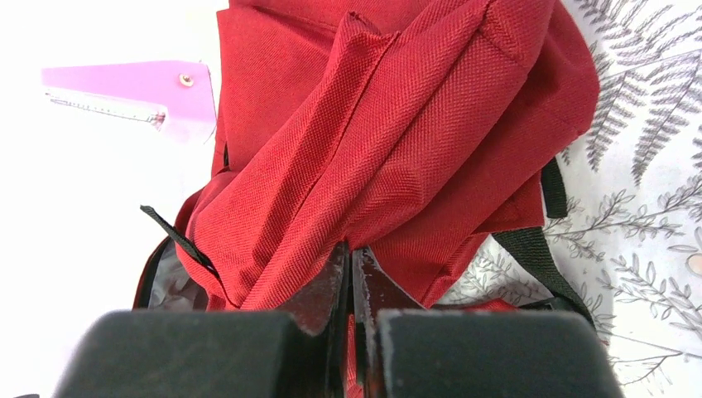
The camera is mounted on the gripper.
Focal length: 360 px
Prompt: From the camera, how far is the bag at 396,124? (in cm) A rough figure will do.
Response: approx. 12 centimeters

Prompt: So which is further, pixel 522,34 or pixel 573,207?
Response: pixel 573,207

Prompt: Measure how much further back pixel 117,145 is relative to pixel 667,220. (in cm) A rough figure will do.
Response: approx. 50 centimeters

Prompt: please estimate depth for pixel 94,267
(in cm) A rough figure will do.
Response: approx. 66 centimeters

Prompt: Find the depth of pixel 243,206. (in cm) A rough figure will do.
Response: approx. 16 centimeters

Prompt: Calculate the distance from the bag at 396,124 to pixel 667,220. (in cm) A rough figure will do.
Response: approx. 13 centimeters

